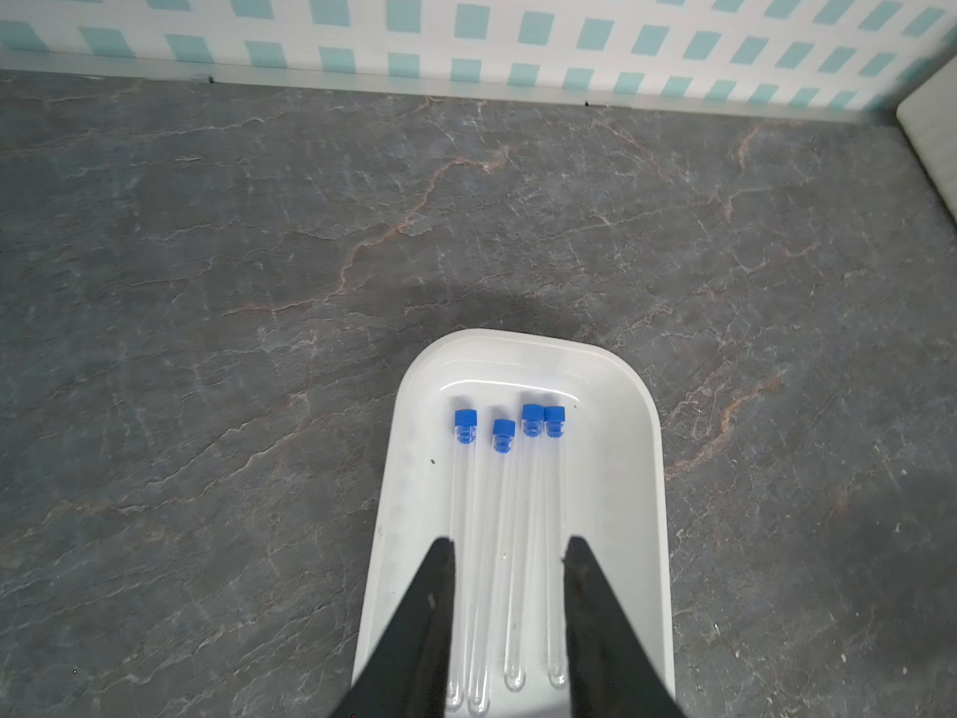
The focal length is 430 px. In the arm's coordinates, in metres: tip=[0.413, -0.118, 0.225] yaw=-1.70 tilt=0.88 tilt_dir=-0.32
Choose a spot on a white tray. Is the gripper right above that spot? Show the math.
White tray: pixel (488, 371)
Where the gripper would land: (433, 526)
Gap right in the image ≈ 0.031 m
Gap up in the image ≈ 0.093 m
Image right, in the arm's axes = (cos(yaw), sin(yaw)) = (cos(-1.70), sin(-1.70)) = (-0.129, -0.992)
Image up, in the arm's axes = (-sin(yaw), cos(yaw)) = (0.992, -0.129)
Move = gap right × image right + gap up × image up = 0.031 × (-0.129, -0.992) + 0.093 × (0.992, -0.129) = (0.088, -0.043) m
New position = tip + move = (0.413, -0.118) + (0.088, -0.043) = (0.501, -0.161) m
Distance to move = √(0.088² + (-0.043)²) = 0.098 m
Lined up (within 0.02 m)? 0.098 ≥ 0.02, so no
